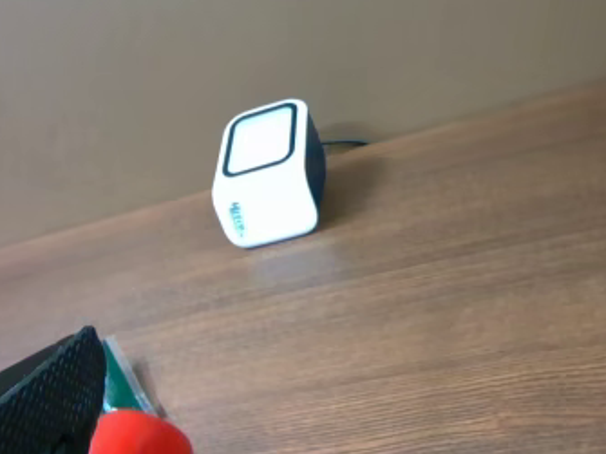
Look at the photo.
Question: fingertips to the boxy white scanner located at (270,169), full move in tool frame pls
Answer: 0.103 m left / 0.156 m down / 0.382 m forward

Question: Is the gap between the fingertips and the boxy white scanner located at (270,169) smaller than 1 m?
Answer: yes

